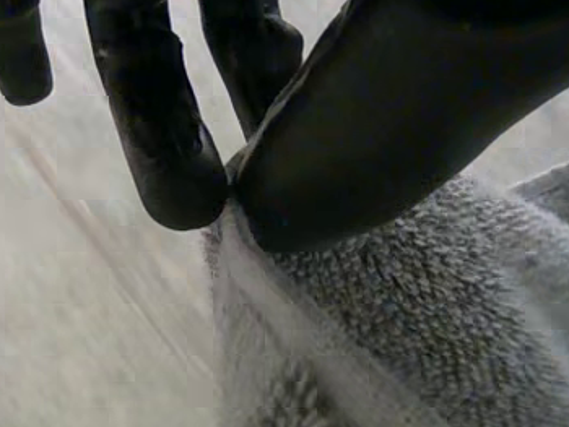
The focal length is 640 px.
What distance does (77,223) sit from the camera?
650 millimetres

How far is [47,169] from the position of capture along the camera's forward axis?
26.72 inches

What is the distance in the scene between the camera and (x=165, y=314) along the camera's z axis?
24.39 inches

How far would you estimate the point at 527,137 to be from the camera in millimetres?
945

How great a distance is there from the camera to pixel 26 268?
1.983ft

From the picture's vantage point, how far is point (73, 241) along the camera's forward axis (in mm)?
638

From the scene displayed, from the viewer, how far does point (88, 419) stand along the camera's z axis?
0.536 m

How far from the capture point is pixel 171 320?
617 mm

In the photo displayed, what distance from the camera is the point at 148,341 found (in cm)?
59.7
